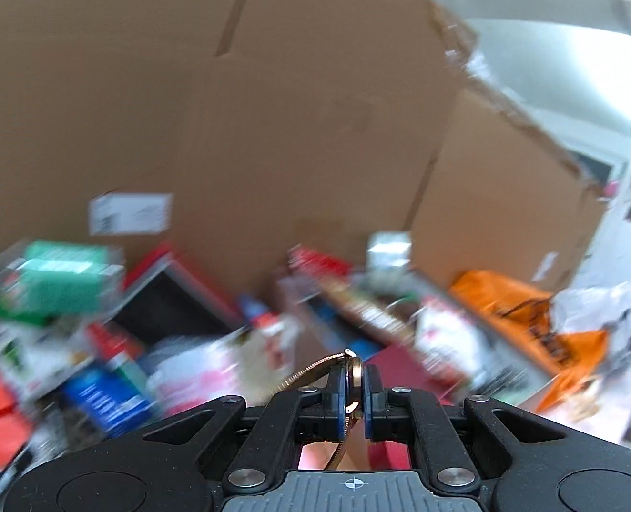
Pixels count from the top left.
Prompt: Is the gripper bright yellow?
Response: No, it's black and gray.

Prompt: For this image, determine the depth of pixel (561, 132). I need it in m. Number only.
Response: 2.382

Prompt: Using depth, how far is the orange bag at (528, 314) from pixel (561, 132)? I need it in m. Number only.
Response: 2.615

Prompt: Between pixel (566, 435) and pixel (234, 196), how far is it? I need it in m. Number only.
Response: 0.373

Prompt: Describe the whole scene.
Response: A black two-fingered gripper reaches in from the bottom of the view, with a shiny gold-colored band between its fingertips. Behind it is a blurry jumble of colorful packages and plastic-wrapped items in front of large brown cardboard panels. A bright white room is partly visible at the upper right.

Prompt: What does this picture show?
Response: It shows a black gripper with a shiny gold-colored band at its fingertips, in front of a cluttered pile of mixed items and brown cardboard.

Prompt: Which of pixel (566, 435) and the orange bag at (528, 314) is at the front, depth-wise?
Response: pixel (566, 435)

